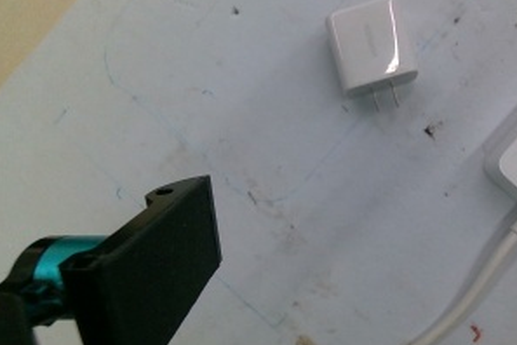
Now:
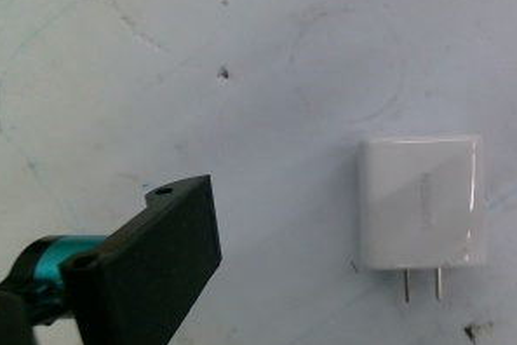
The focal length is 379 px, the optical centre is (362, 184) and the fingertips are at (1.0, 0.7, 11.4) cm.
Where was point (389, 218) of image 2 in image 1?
[350, 55]
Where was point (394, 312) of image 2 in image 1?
[376, 130]
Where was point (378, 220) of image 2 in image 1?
[345, 59]
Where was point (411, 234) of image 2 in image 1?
[366, 61]
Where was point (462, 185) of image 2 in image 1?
[387, 23]
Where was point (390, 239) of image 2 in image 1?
[354, 67]
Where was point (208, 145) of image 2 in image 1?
[237, 57]
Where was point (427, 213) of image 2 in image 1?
[373, 47]
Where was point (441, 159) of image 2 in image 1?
[373, 13]
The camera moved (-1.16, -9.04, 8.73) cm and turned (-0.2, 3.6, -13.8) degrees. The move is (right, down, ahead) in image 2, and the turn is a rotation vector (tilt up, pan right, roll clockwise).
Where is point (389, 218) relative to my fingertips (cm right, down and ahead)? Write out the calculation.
In image 1: (350, 55)
Lens distortion: small
Without the rotation = (350, 55) rotated by (0.2, -3.6, 13.8) degrees = (358, 51)
Shift in y = 51 - 218 = -167 px
Pixels from centre = 51 - 184 = -133 px
Depth = (focal length * move down - pixels from centre * move ahead) / shift = (379 * (-9.04) - (-133) * 8.73) / (-167) = (-3426.16 - (-1161.09)) / (-167) = -2265.07 / (-167) = 13.6 cm
Right of the camera = (x - centre x) * depth / focal length = (389 - 362) * 13.6 / 379 = 1.0 cm
Down from the camera = (y - centre y) * depth / focal length = (218 - 184) * 13.6 / 379 = 1.2 cm
Offset = (right, down, depth) - fingertips = (1.0, 1.2, 13.6) - (1.0, 0.7, 11.4) = (0.0, 0.5, 2.2) cm
Between the fingers? no
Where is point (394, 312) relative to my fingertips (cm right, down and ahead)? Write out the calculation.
In image 1: (376, 130)
Lens distortion: small
Without the rotation = (376, 130) rotated by (0.2, -3.6, 13.8) degrees = (365, 131)
Shift in y = 131 - 312 = -181 px
Pixels from centre = 131 - 184 = -53 px
Depth = (focal length * move down - pixels from centre * move ahead) / shift = (379 * (-9.04) - (-53) * 8.73) / (-181) = (-3426.16 - (-462.69)) / (-181) = -2963.47 / (-181) = 16.4 cm
Right of the camera = (x - centre x) * depth / focal length = (394 - 362) * 16.4 / 379 = 1.4 cm
Down from the camera = (y - centre y) * depth / focal length = (312 - 184) * 16.4 / 379 = 5.5 cm
Offset = (right, down, depth) - fingertips = (1.4, 5.5, 16.4) - (1.0, 0.7, 11.4) = (0.4, 4.8, 5.0) cm
Between the fingers? no
